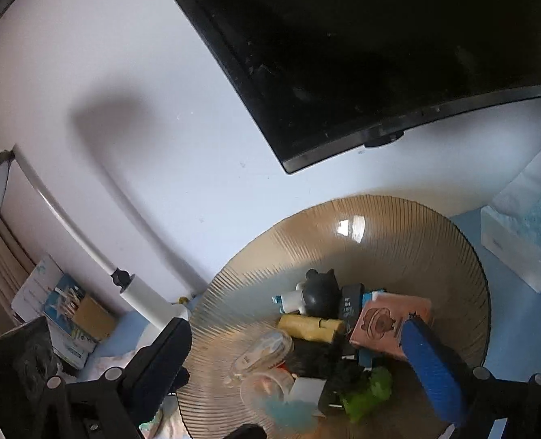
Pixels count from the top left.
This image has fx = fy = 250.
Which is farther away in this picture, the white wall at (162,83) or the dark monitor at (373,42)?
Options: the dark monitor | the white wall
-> the white wall
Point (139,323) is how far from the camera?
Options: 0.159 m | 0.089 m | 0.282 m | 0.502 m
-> 0.502 m
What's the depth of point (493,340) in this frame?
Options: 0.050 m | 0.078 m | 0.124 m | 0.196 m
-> 0.124 m
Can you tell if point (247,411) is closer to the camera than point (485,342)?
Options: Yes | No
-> No
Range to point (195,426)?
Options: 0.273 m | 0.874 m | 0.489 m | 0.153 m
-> 0.153 m
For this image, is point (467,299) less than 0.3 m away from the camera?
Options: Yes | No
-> Yes
